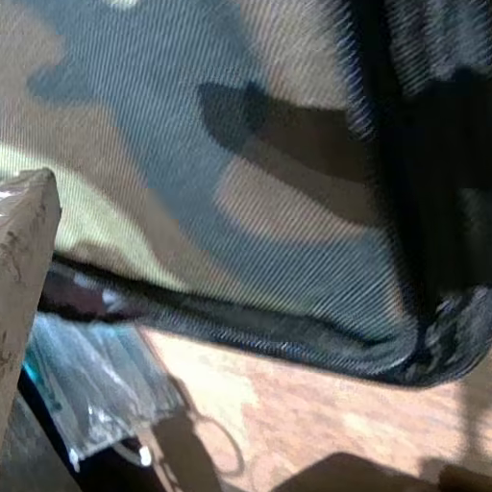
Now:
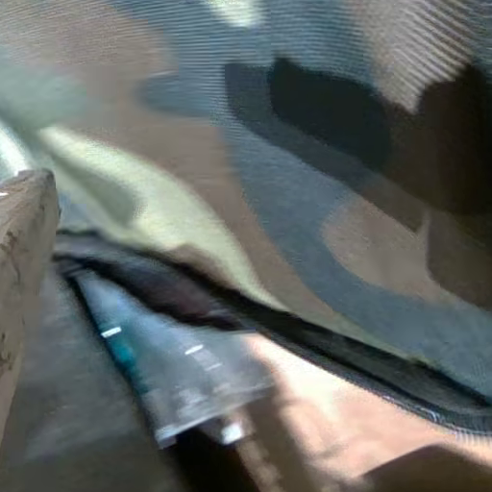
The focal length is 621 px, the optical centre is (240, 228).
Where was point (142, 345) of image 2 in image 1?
[49, 364]
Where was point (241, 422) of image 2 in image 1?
[150, 443]
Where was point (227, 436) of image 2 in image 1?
[141, 456]
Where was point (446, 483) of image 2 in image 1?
[348, 491]
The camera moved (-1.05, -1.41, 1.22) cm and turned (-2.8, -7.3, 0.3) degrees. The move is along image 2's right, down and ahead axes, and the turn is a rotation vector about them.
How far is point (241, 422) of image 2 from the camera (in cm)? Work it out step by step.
Match in image 1: (150, 443)
Lens distortion: small
Corrected for the turn = (150, 443) rotated by (2.8, 7.3, -0.3) degrees = (232, 408)
Parallax in y = 408 - 422 = -14 px
Pixels from centre = 408 - 228 = 180 px
Depth = (focal length · move down - pixels from centre · move ahead) / parallax = (621 · (-1.41) - 180 · 1.22) / (-14) = (-875.61 - 219.6) / (-14) = -1095.21 / (-14) = 78.2 cm
